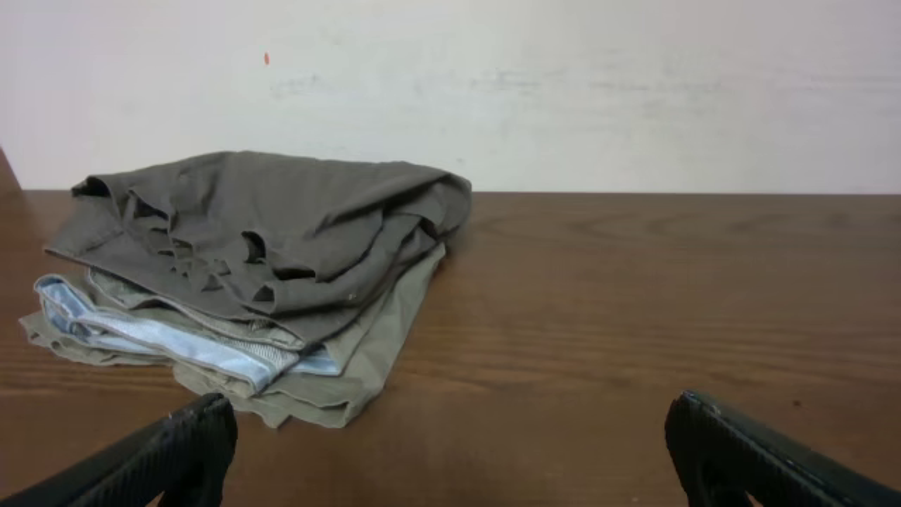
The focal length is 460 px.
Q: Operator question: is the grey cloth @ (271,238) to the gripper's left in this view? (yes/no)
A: Yes.
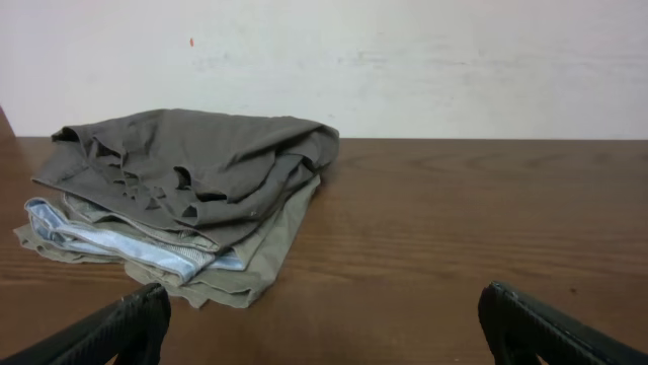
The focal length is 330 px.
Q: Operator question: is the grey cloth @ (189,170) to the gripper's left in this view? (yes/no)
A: Yes.
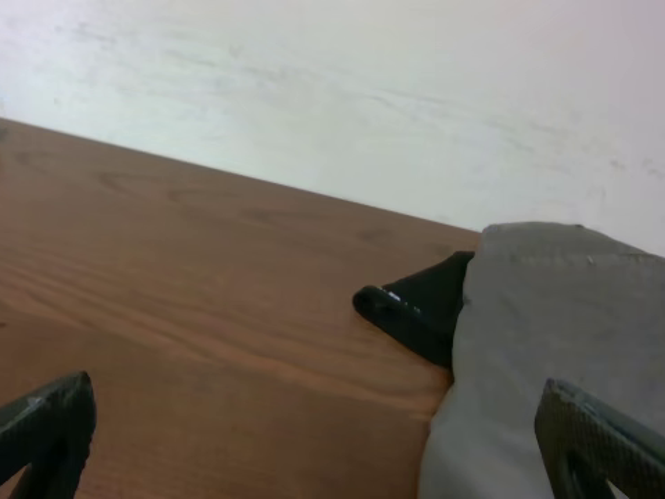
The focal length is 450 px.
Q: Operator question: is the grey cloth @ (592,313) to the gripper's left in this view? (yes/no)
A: No.
